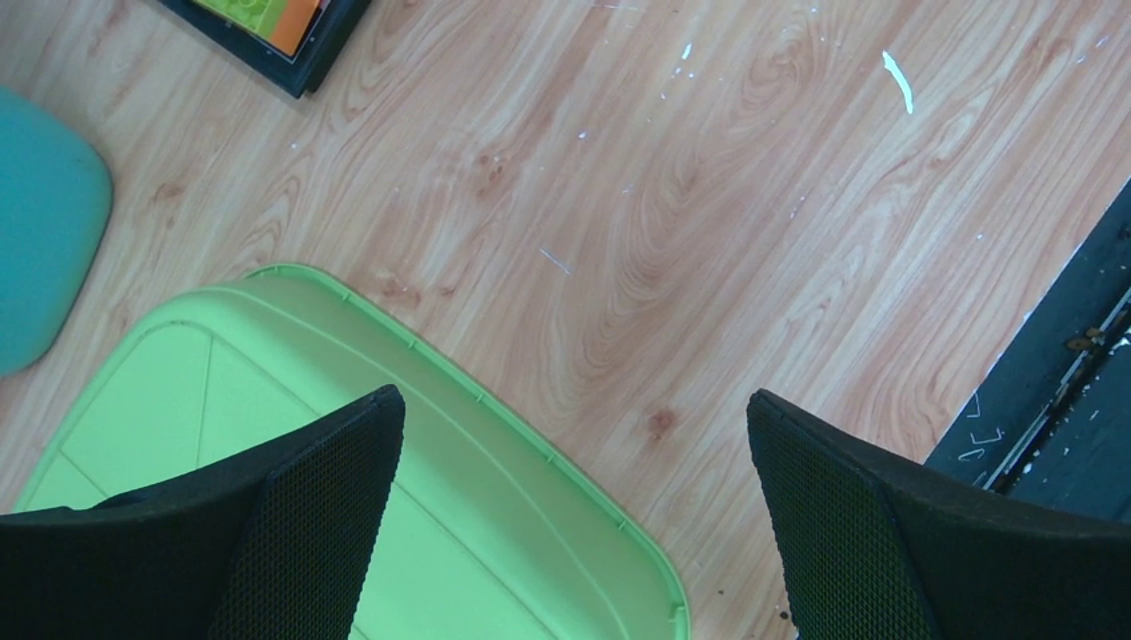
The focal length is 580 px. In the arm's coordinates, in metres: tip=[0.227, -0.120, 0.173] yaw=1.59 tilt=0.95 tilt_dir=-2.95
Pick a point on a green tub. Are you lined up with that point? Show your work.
Green tub: at (442, 535)
Spot straight below the gripper: (647, 380)
Error right in the image ≈ -0.076 m
Error up in the image ≈ -0.066 m
Image right, in the arm's axes = (cos(yaw), sin(yaw)) = (cos(1.59), sin(1.59)) = (-0.019, 1.000)
Image up, in the arm's axes = (-sin(yaw), cos(yaw)) = (-1.000, -0.019)
Move = error right × image right + error up × image up = -0.076 × (-0.019, 1.000) + (-0.066) × (-1.000, -0.019) = (0.067, -0.075) m
New position = tip + move = (0.227, -0.120) + (0.067, -0.075) = (0.294, -0.195) m
Length of the move = √(0.067² + (-0.075)²) = 0.101 m
Lined up (within 0.02 m)? 0.101 ≥ 0.02, so no
